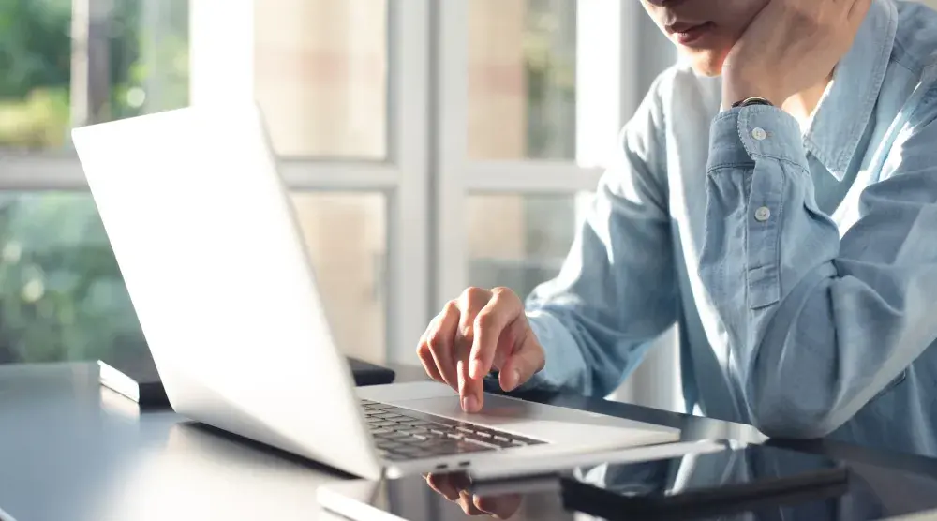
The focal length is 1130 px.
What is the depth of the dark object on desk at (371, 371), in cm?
126.6
